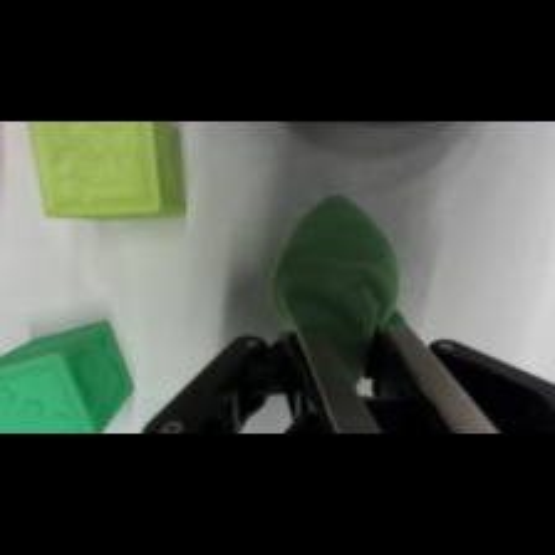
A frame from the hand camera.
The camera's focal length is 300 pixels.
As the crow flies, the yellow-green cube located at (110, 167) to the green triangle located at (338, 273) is 4.6 inches.
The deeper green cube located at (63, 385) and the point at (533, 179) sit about 12.5 inches from each other.
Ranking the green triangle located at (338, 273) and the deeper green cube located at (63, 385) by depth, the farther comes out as the deeper green cube.
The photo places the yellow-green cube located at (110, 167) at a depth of 5.5 inches.
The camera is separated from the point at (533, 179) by 8.1 inches.
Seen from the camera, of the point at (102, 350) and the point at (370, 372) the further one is the point at (102, 350).
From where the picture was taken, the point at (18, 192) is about 7.2 inches away.
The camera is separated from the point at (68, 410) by 6.4 inches.
